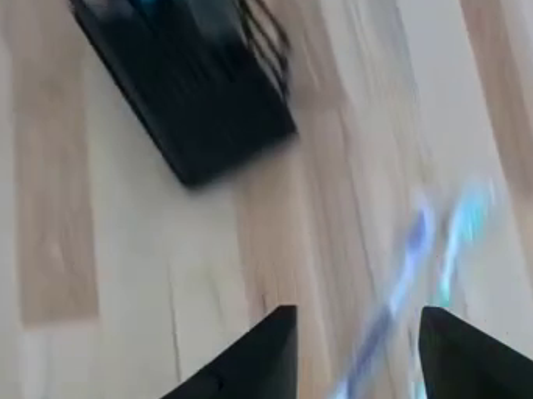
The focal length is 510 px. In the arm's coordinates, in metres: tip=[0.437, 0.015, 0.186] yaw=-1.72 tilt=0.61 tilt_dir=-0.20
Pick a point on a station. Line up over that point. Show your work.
Station: at (187, 83)
Going straight down, the gripper lands at: (318, 351)
Gap right in the picture ≈ -0.082 m
Gap up in the picture ≈ 0.165 m
Picture right, in the arm's axes = (cos(yaw), sin(yaw)) = (cos(-1.72), sin(-1.72)) = (-0.149, -0.989)
Picture up, in the arm's axes = (-sin(yaw), cos(yaw)) = (0.989, -0.149)
Move = gap right × picture right + gap up × picture up = -0.082 × (-0.149, -0.989) + 0.165 × (0.989, -0.149) = (0.175, 0.057) m
New position = tip + move = (0.437, 0.015) + (0.175, 0.057) = (0.612, 0.072) m
Distance to move = √(0.175² + 0.057²) = 0.184 m
Lined up to begin with (within 0.02 m)? 0.184 ≥ 0.02, so no
